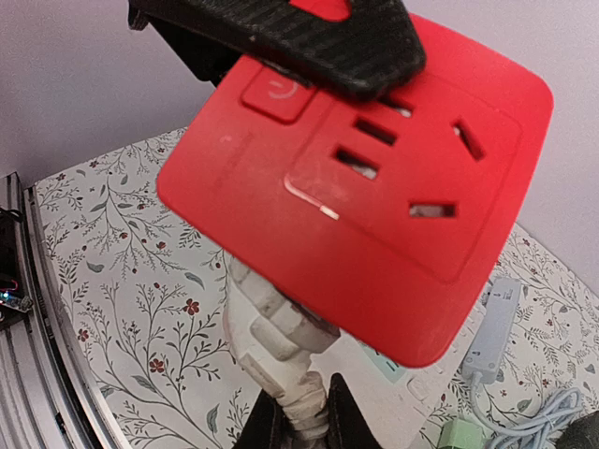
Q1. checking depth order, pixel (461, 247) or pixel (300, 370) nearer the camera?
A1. pixel (461, 247)

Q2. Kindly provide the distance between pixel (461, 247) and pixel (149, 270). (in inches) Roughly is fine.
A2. 15

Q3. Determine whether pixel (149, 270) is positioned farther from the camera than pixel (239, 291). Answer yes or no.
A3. yes

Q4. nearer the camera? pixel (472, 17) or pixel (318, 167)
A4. pixel (318, 167)

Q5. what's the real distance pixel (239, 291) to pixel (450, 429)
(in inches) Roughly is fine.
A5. 12

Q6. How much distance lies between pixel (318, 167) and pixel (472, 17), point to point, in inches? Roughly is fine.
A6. 25

